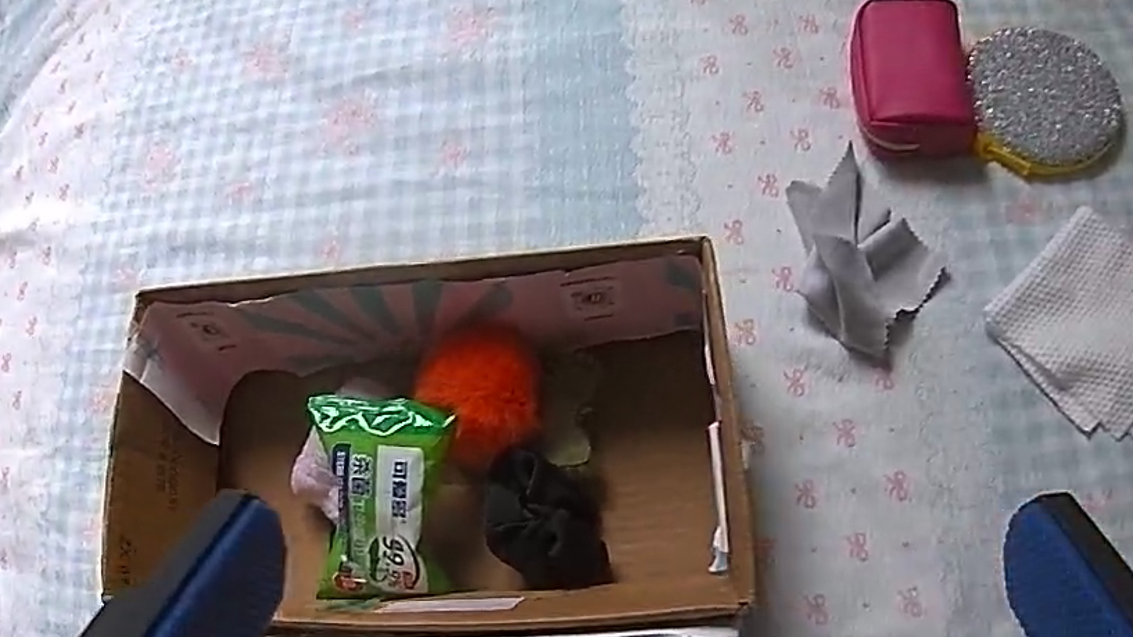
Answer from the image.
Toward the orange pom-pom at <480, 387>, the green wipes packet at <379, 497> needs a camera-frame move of 1.9 inches to the right, 2.1 inches up and 0.7 inches forward.
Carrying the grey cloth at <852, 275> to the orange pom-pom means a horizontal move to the left in the frame.
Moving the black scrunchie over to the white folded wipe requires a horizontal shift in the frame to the right.
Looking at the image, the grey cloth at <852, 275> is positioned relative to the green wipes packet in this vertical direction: up.
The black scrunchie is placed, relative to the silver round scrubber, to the left in this shot.
